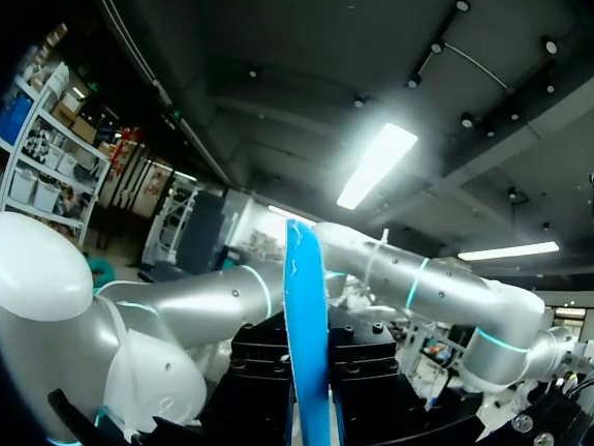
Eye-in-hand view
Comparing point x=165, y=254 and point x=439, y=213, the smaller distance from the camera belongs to point x=439, y=213.
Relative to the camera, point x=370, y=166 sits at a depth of 1.95 meters.
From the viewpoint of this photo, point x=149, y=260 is 3.45 meters away.
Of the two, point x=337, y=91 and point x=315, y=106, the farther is point x=315, y=106.
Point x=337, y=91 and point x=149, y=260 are 4.11 meters apart.
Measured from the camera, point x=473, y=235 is 2.87 meters away.
